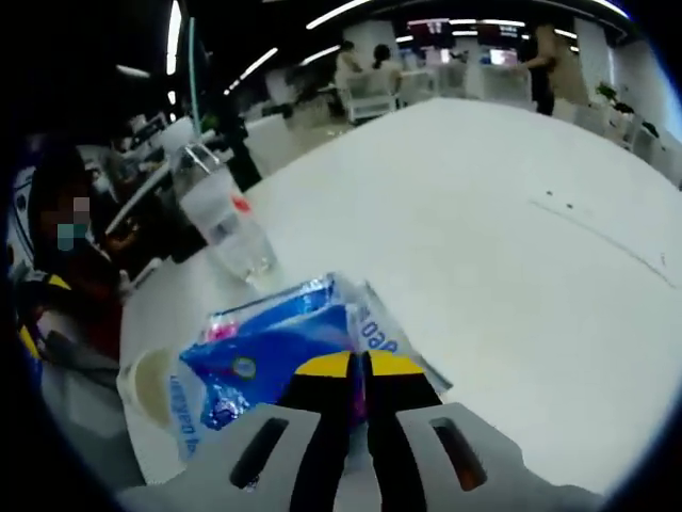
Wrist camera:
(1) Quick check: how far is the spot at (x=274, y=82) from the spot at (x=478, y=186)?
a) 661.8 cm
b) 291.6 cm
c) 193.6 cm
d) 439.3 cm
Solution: d)
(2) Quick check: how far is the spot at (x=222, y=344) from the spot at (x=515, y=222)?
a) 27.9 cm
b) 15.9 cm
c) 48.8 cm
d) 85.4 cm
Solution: a)
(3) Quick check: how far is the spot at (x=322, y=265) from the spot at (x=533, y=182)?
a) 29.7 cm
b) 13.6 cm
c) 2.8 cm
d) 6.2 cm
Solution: a)
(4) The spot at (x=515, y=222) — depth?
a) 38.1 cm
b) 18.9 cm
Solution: b)
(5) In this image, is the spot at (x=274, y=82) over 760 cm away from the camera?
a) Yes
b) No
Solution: b)
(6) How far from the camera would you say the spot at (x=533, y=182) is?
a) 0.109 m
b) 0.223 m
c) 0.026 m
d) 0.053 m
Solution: b)
